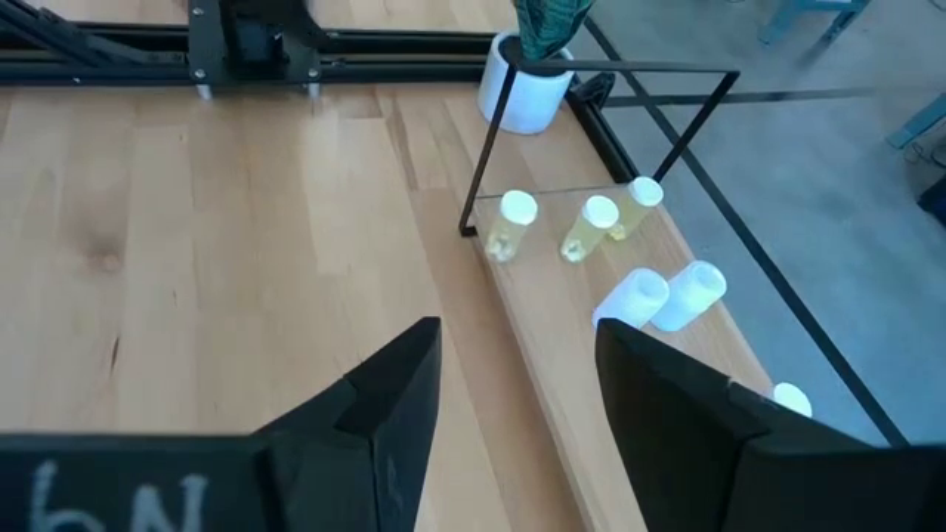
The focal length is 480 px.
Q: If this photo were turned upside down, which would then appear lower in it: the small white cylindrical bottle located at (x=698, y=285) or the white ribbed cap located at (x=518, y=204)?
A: The white ribbed cap.
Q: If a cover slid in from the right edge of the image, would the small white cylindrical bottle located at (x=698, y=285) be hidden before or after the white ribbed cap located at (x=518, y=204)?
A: Before.
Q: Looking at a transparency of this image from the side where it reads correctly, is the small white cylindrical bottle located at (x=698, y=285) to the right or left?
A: Right.
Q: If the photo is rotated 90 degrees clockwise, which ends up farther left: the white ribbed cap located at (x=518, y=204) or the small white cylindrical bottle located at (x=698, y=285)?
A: The small white cylindrical bottle.
